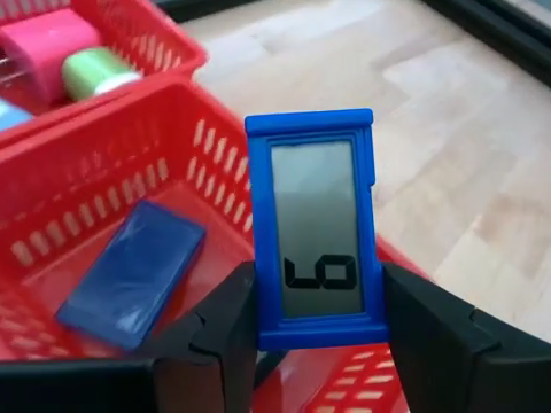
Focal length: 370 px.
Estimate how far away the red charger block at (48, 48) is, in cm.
19.9
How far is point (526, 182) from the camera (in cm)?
26.6
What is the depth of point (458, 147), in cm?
27.1
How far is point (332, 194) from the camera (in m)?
0.098
